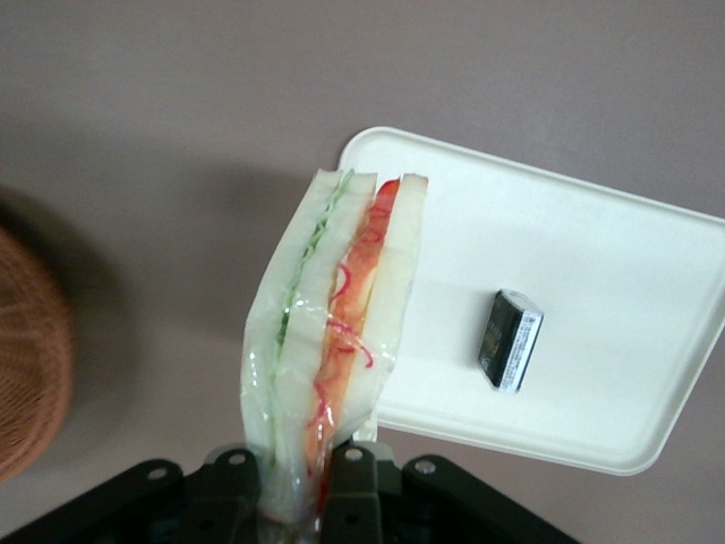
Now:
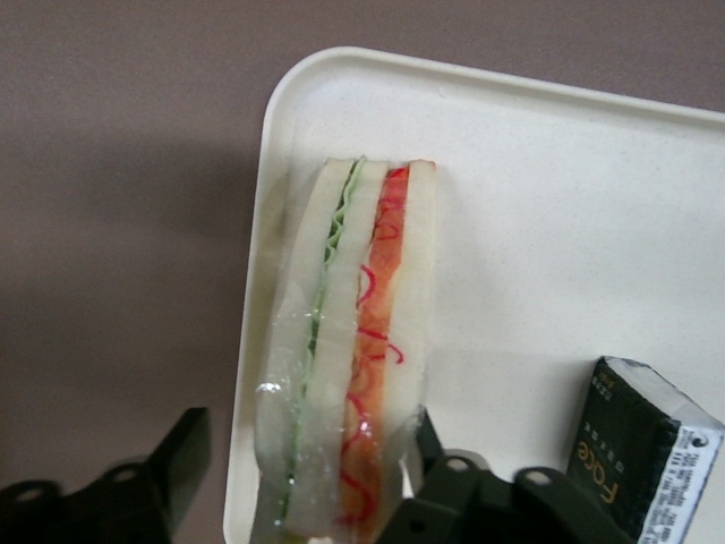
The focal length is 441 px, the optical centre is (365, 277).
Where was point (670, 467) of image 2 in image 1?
[519, 331]
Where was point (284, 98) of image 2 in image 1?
[349, 146]
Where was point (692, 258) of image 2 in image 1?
[546, 241]
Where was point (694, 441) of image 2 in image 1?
[530, 318]
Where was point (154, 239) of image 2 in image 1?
[270, 214]
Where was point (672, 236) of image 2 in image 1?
[536, 229]
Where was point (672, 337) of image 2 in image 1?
[536, 280]
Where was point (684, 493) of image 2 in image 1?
[525, 344]
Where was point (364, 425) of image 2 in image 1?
moved
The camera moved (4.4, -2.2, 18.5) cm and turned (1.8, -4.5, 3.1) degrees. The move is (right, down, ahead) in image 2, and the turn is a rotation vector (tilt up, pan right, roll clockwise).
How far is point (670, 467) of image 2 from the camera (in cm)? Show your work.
Match in image 1: (519, 331)
Lens distortion: small
With the camera's turn undone = (519, 331) rotated by (-1.8, 4.5, -3.1) degrees = (563, 337)
Shift in y = 337 − 467 = -130 px
Pixels from centre = 337 − 277 = 60 px
Depth = (focal length × move down − pixels from centre × move ahead) ÷ shift = (441 × (-2.2) − 60 × 18.5) ÷ (-130) = (-970.2 − 1110) ÷ (-130) = -2080.2 ÷ (-130) = 16.0 cm
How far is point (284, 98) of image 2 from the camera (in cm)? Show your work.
Match in image 1: (349, 146)
Lens distortion: small
With the camera's turn undone = (349, 146) rotated by (-1.8, 4.5, -3.1) degrees = (377, 161)
Shift in x = 377 − 284 = 93 px
Pixels from centre = 377 − 365 = 12 px
Depth = (focal length × move right − pixels from centre × move ahead) ÷ shift = (441 × 4.4 − 12 × 18.5) ÷ 93 = (1940.4 − 222) ÷ 93 = 1718.4 ÷ 93 = 18.5 cm
